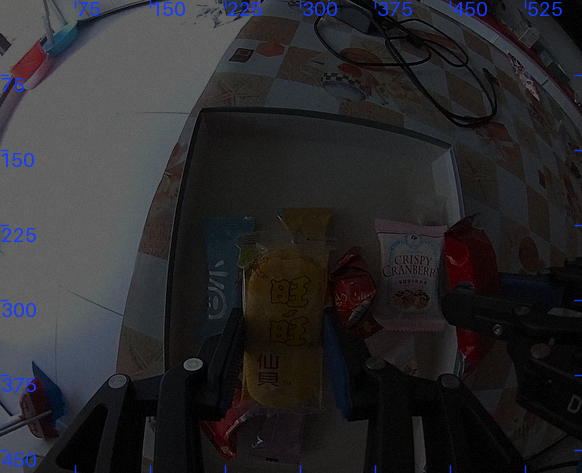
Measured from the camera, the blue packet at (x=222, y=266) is 0.166 metres away.
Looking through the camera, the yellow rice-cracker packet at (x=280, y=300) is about 0.110 metres away.
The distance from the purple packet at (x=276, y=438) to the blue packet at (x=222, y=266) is 0.133 metres.
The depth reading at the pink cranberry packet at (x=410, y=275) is 0.165 metres.
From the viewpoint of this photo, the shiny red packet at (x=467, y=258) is 0.097 metres away.
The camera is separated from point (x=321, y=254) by 0.119 metres.
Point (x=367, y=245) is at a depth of 0.191 metres.
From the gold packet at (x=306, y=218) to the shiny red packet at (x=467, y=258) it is 0.110 metres.
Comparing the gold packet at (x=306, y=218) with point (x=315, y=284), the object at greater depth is the gold packet at (x=306, y=218).
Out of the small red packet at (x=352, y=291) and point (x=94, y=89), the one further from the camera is point (x=94, y=89).
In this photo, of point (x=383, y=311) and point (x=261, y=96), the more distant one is point (x=261, y=96).
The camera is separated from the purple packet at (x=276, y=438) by 0.145 metres.
